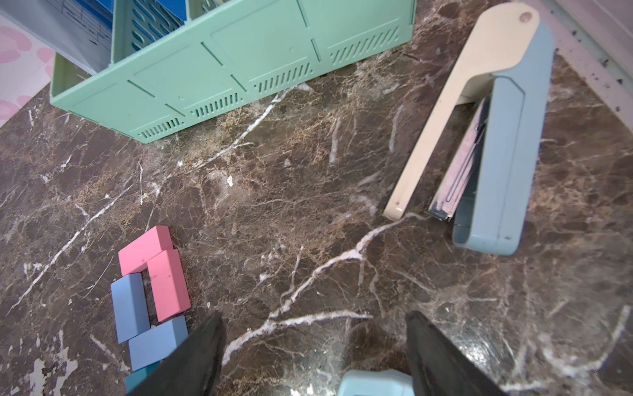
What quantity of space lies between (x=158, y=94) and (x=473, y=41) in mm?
266

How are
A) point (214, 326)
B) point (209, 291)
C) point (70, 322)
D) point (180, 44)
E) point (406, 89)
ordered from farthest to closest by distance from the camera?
point (70, 322)
point (209, 291)
point (406, 89)
point (180, 44)
point (214, 326)

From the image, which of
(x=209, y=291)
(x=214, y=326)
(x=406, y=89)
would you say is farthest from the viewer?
(x=209, y=291)

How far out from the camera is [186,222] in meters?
0.249

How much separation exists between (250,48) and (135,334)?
0.931ft

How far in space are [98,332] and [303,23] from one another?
1.249 ft

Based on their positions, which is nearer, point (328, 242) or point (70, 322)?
point (328, 242)

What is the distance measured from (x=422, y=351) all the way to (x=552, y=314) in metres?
0.137

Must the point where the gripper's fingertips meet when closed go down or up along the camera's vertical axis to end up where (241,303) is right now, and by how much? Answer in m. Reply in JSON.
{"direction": "down", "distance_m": 0.044}

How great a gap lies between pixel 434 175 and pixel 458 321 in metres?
0.103

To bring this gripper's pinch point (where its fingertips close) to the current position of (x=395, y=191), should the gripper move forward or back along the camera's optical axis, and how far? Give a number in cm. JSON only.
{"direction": "forward", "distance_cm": 5.4}

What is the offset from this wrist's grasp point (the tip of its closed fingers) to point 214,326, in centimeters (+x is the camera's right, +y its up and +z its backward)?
(-4.0, 0.4, 0.9)

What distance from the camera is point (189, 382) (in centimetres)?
7.1

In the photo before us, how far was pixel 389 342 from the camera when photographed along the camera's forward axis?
0.172m

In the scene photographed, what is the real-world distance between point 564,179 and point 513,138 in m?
0.060

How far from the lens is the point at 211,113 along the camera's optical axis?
252 millimetres

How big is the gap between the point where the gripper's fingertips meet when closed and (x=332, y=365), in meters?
0.117

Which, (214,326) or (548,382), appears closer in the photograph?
(214,326)

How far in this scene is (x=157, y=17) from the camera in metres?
0.236

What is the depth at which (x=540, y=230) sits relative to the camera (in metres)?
0.155

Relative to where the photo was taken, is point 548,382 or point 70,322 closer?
point 548,382

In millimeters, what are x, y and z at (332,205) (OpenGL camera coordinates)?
(17, -6, -203)

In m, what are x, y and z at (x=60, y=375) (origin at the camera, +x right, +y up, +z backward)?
(-0.310, -0.202, -0.271)

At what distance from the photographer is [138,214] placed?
0.273m

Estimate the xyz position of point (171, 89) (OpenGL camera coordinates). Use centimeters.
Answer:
(-13.6, 9.7, -21.2)

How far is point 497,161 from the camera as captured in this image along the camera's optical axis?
0.453 ft

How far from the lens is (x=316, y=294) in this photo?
0.195m
